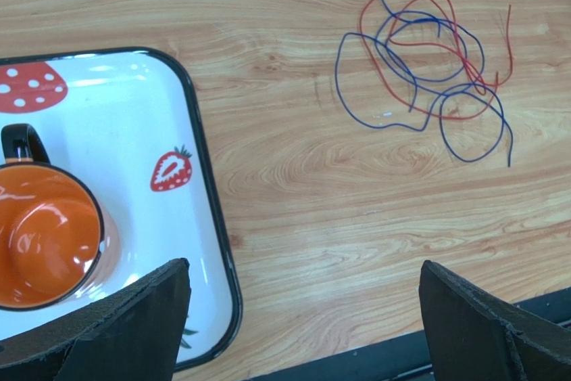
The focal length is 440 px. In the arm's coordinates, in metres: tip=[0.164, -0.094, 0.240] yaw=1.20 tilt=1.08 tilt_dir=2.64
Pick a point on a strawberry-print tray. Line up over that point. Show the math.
Strawberry-print tray: at (107, 101)
Where the gripper would land: (237, 288)
Gap right in the picture ≈ -0.114 m
Gap up in the picture ≈ 0.151 m
Picture right, in the arm's axes = (cos(yaw), sin(yaw)) = (cos(1.20), sin(1.20)) = (0.362, 0.932)
Picture up, in the arm's axes = (-sin(yaw), cos(yaw)) = (-0.932, 0.362)
Move = gap right × picture right + gap up × picture up = -0.114 × (0.362, 0.932) + 0.151 × (-0.932, 0.362) = (-0.182, -0.052) m
New position = tip + move = (0.164, -0.094) + (-0.182, -0.052) = (-0.018, -0.146) m
Distance to move = √((-0.182)² + (-0.052)²) = 0.189 m
Lined up already (within 0.02 m)? 0.189 ≥ 0.02, so no
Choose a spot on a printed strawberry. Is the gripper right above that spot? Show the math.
Printed strawberry: at (17, 88)
Where the gripper would land: (237, 288)
Gap right in the picture ≈ -0.182 m
Gap up in the picture ≈ 0.153 m
Picture right, in the arm's axes = (cos(yaw), sin(yaw)) = (cos(1.20), sin(1.20)) = (0.362, 0.932)
Picture up, in the arm's axes = (-sin(yaw), cos(yaw)) = (-0.932, 0.362)
Move = gap right × picture right + gap up × picture up = -0.182 × (0.362, 0.932) + 0.153 × (-0.932, 0.362) = (-0.208, -0.114) m
New position = tip + move = (0.164, -0.094) + (-0.208, -0.114) = (-0.044, -0.208) m
Distance to move = √((-0.208)² + (-0.114)²) = 0.237 m
Lined up (within 0.02 m)? 0.237 ≥ 0.02, so no
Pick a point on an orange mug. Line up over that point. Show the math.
Orange mug: at (28, 230)
Where the gripper would land: (237, 288)
Gap right in the picture ≈ -0.158 m
Gap up in the picture ≈ 0.039 m
Picture right, in the arm's axes = (cos(yaw), sin(yaw)) = (cos(1.20), sin(1.20)) = (0.362, 0.932)
Picture up, in the arm's axes = (-sin(yaw), cos(yaw)) = (-0.932, 0.362)
Move = gap right × picture right + gap up × picture up = -0.158 × (0.362, 0.932) + 0.039 × (-0.932, 0.362) = (-0.094, -0.133) m
New position = tip + move = (0.164, -0.094) + (-0.094, -0.133) = (0.070, -0.227) m
Distance to move = √((-0.094)² + (-0.133)²) = 0.163 m
Lined up already (within 0.02 m)? 0.163 ≥ 0.02, so no
